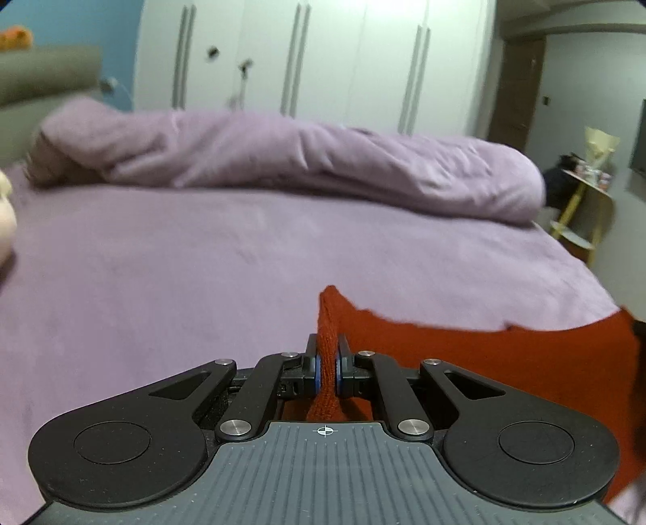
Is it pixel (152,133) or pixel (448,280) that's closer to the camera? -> pixel (448,280)
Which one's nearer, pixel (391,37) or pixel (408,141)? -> pixel (408,141)
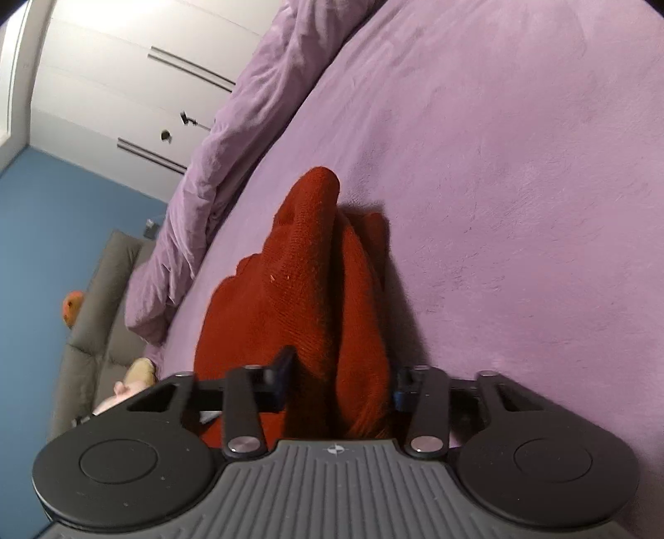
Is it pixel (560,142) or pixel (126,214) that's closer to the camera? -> pixel (560,142)
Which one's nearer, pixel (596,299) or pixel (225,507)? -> pixel (225,507)
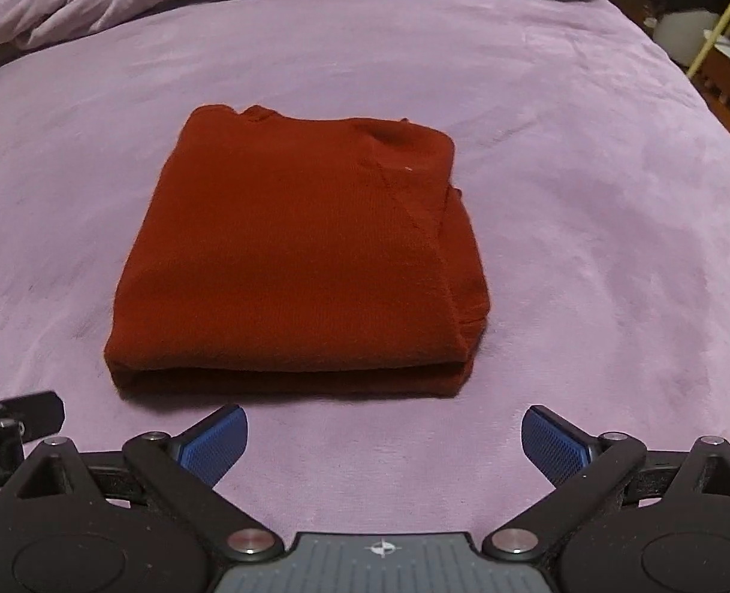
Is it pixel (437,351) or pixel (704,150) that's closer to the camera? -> pixel (437,351)
